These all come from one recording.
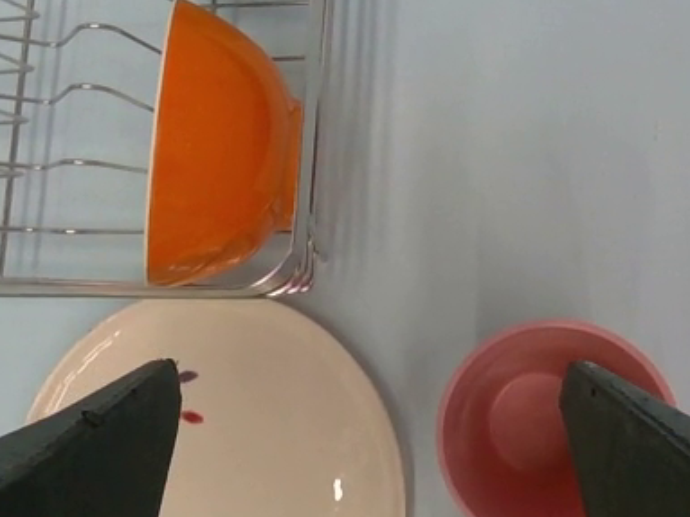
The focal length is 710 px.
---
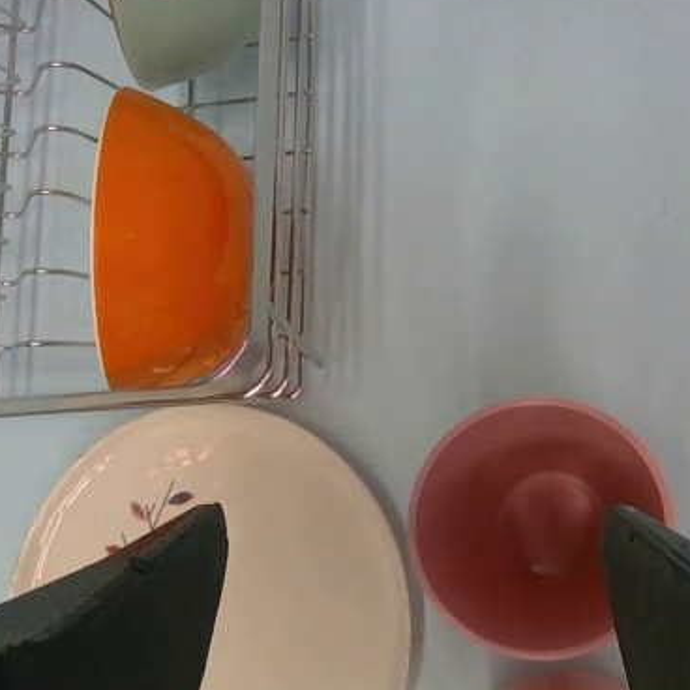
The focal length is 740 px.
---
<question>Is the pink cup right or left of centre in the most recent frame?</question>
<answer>right</answer>
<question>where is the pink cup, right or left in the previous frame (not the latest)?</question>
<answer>right</answer>
